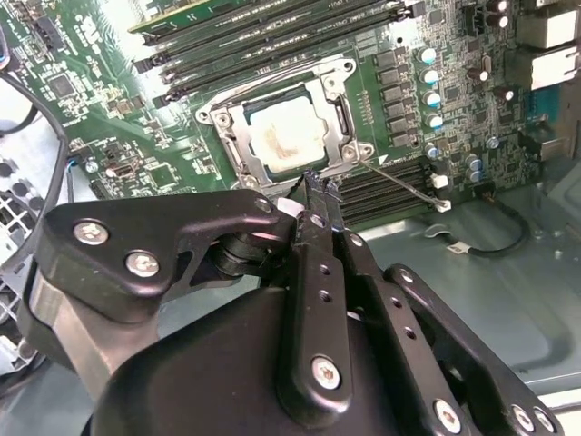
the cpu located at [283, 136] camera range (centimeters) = 22.7
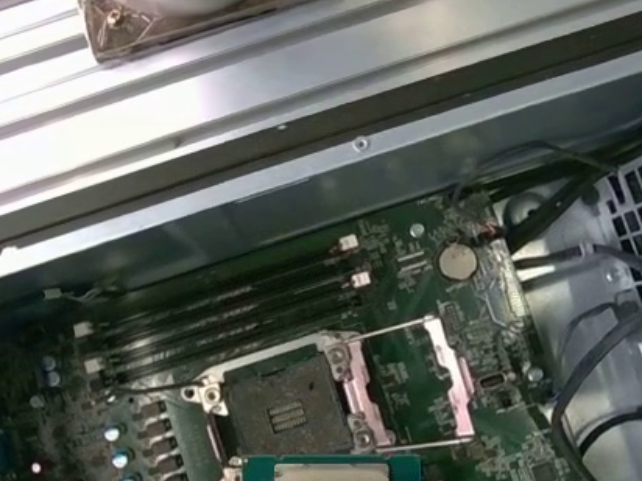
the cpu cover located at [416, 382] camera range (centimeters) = 33.1
